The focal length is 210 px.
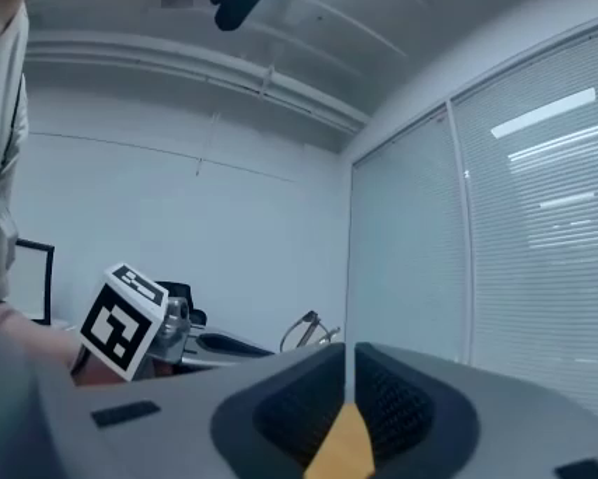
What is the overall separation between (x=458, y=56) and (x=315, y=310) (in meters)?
2.281

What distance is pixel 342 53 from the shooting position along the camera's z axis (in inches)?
72.18

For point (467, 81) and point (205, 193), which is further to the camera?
point (205, 193)

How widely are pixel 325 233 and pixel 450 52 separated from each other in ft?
5.985

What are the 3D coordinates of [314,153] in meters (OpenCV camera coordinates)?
(0.141, -0.915, 2.159)

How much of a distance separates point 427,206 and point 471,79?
84.8 centimetres

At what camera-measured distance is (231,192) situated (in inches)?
72.31

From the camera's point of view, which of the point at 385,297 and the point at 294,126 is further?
the point at 294,126

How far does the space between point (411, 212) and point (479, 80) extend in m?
0.910

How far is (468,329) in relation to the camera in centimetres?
73.6

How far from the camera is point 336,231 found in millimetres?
2046

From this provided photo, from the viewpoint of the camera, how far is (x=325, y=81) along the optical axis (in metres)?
2.124

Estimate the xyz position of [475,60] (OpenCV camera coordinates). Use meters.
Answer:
(0.988, -1.108, 0.751)

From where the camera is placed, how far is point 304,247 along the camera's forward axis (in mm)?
1947

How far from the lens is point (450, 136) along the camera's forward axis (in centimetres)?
96.0

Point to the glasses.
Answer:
[310,328]

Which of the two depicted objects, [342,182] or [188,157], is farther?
[342,182]

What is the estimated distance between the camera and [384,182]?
4.899 ft
